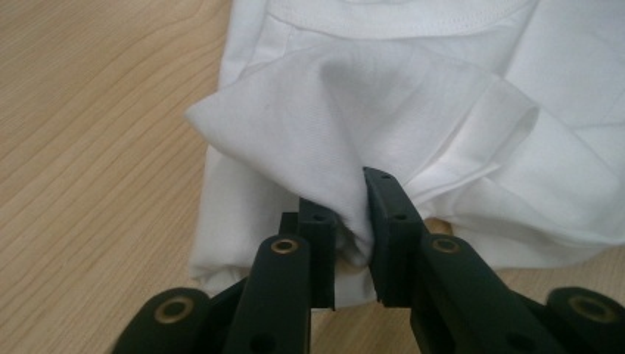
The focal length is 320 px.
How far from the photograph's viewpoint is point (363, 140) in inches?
4.85

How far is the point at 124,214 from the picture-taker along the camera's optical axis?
0.134 meters

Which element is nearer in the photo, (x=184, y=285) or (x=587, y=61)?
(x=184, y=285)

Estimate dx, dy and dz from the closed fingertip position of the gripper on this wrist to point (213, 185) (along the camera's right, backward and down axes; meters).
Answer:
(-0.049, -0.011, -0.004)

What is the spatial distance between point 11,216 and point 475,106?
0.200 metres

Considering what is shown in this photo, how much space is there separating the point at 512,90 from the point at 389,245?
0.092 meters

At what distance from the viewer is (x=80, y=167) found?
0.473 feet

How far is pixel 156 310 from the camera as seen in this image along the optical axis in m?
0.056

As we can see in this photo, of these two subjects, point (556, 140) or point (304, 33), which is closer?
point (556, 140)

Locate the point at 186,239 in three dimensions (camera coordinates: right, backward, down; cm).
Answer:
(-5.1, -12.8, 2.5)

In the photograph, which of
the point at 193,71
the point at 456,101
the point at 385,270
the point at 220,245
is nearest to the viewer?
the point at 385,270

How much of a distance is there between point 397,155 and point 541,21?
114 millimetres

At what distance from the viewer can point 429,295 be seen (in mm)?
67

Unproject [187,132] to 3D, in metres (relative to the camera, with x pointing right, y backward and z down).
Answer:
(-0.058, -0.148, -0.021)

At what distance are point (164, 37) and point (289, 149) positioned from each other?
0.424 ft

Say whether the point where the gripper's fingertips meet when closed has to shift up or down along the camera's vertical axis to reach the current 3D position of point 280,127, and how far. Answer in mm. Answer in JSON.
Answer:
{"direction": "up", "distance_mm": 22}

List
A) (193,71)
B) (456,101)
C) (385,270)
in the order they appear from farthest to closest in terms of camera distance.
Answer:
1. (193,71)
2. (456,101)
3. (385,270)

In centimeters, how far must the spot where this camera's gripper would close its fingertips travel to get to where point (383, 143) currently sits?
2.9

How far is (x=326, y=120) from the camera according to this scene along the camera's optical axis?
0.094m

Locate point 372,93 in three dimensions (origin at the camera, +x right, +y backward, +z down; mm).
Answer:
(22, -122, -32)

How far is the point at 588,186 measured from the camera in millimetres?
102

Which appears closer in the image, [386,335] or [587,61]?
[386,335]

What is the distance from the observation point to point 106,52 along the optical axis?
171 millimetres

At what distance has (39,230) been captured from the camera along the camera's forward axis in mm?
133

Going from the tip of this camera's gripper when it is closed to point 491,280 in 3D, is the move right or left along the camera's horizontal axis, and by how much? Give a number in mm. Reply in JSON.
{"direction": "right", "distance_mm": 23}

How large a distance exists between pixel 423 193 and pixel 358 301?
0.147 ft

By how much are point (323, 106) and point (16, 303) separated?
13.9cm
